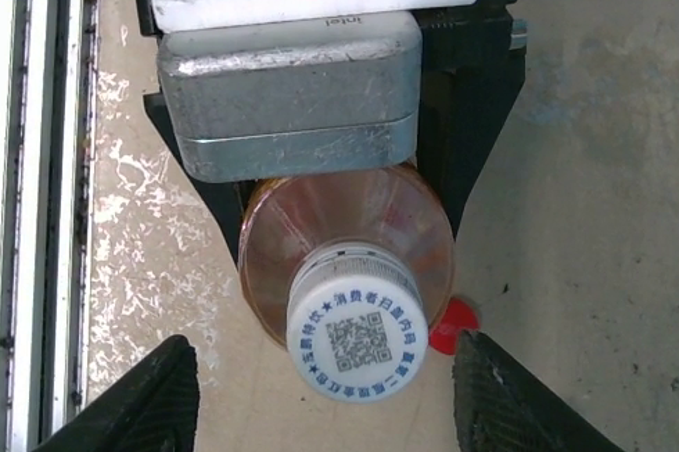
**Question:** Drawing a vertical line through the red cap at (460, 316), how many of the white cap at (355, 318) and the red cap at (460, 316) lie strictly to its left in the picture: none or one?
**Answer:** one

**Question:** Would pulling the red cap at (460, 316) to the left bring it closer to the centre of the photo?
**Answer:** yes

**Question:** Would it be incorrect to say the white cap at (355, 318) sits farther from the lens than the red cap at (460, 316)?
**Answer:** yes

